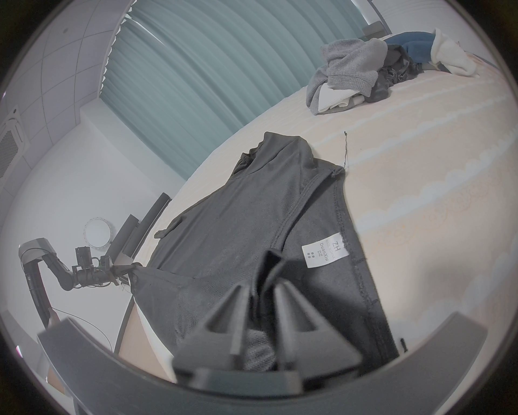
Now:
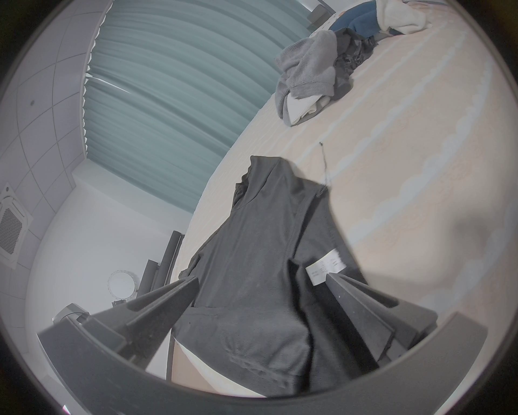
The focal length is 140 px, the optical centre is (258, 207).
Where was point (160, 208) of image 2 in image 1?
[156, 166]
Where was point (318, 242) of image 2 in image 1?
[321, 222]
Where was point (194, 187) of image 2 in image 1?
[197, 155]
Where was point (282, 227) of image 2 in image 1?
[283, 200]
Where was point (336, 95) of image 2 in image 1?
[371, 97]
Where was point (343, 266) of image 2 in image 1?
[345, 253]
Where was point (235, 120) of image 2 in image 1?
[258, 102]
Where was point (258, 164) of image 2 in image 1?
[271, 140]
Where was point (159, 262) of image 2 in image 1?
[140, 219]
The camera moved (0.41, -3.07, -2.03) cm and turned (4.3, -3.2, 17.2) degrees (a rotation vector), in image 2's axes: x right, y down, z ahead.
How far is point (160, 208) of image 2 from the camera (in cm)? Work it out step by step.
Same point in image 1: (156, 166)
Lens distortion: too large to triangulate
Estimated depth: about 223.8 cm
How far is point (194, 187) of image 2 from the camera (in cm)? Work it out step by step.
Same point in image 1: (197, 155)
Lens distortion: too large to triangulate
Estimated depth: about 209.8 cm
